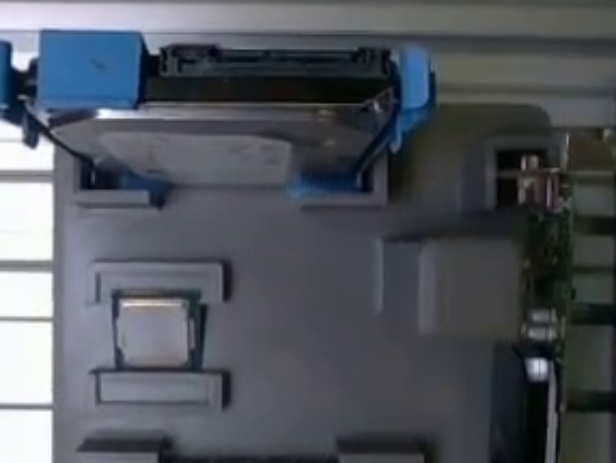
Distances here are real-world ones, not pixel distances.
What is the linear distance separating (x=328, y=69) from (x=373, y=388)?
0.184m

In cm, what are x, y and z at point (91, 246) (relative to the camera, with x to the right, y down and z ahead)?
(-9.3, 0.7, 36.3)

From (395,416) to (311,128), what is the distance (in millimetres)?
176

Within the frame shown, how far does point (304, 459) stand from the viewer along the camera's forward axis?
0.366 m

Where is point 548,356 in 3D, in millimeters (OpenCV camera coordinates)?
(86, 45, 307)

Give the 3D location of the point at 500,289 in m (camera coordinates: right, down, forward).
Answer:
(0.053, 0.016, 0.236)

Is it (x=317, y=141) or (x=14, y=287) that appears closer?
(x=317, y=141)

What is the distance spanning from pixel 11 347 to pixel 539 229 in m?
0.228

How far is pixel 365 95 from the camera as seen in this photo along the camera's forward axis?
0.736ft

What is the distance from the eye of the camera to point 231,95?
0.223 metres

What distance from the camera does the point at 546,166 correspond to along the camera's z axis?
31.1cm

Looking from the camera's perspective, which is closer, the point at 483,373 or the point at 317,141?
the point at 317,141

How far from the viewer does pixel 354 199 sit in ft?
1.127

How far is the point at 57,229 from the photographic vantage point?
0.365 metres

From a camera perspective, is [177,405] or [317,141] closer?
[317,141]

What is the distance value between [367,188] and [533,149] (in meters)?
0.065

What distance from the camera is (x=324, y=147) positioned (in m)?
0.269

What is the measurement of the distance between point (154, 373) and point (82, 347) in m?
0.033

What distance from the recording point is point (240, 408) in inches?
14.42

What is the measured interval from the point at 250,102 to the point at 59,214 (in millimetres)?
172

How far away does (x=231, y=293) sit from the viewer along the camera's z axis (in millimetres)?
367
